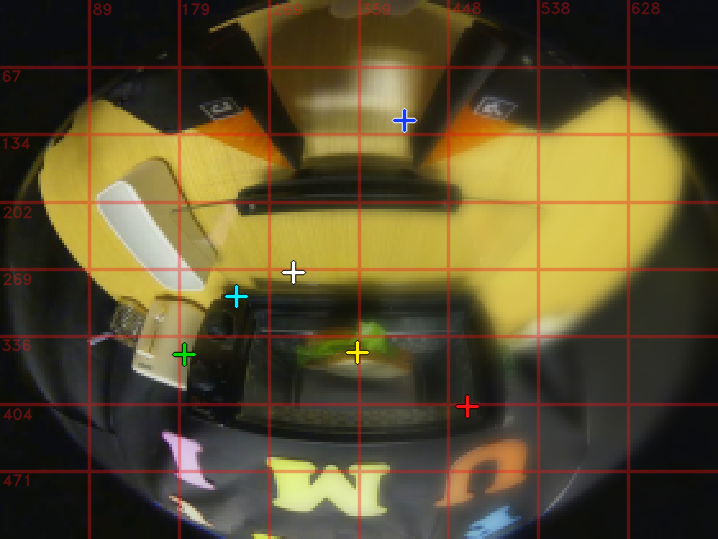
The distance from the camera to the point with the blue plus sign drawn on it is 12.4 centimetres.
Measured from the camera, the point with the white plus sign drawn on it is 25.0 centimetres away.
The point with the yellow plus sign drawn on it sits 23.7 centimetres from the camera.
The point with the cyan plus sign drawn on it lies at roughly 27.8 centimetres from the camera.
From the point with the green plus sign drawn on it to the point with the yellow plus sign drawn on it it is 24.9 centimetres.
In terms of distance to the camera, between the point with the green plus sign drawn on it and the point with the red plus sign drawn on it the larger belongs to the point with the green plus sign drawn on it.
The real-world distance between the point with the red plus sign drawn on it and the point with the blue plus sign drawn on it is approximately 30.0 centimetres.
